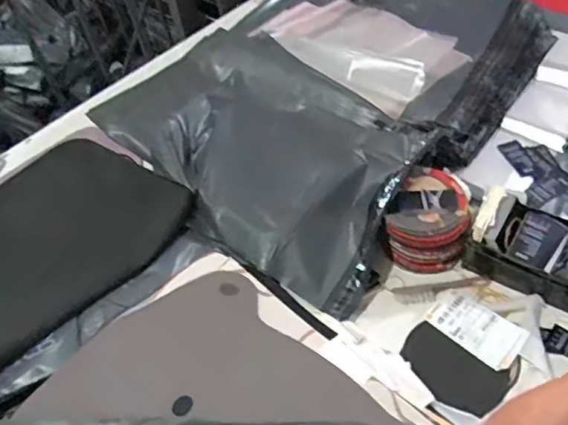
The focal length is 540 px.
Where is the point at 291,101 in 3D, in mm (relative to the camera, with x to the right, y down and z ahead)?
(15, -234, 1127)

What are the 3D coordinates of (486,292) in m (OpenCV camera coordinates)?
(0.321, 0.127, 0.850)

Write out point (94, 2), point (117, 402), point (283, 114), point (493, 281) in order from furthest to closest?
point (94, 2) > point (283, 114) > point (117, 402) > point (493, 281)

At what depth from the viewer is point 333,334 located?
30.98 inches

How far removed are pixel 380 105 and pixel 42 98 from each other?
154.9 cm

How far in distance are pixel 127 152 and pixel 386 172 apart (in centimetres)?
54.9

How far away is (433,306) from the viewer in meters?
0.83

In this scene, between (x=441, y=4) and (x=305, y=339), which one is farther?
(x=441, y=4)

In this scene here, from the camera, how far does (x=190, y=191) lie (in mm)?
974

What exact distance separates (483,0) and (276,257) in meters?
0.86

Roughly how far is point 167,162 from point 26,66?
1536mm

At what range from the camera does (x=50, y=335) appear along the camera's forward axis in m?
0.85

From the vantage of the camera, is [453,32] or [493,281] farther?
[453,32]

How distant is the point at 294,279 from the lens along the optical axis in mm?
870

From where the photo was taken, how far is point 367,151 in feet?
3.16

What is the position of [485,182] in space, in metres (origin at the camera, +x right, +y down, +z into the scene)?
(0.369, -0.055, 0.985)

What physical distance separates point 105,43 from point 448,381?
2138 mm

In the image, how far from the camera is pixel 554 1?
1.39m

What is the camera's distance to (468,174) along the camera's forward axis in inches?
39.63

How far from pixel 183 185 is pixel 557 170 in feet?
2.24

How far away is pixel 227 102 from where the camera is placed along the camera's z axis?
1.17 metres

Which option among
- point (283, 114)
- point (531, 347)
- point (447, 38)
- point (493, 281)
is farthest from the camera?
point (447, 38)

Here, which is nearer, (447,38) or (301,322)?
(301,322)
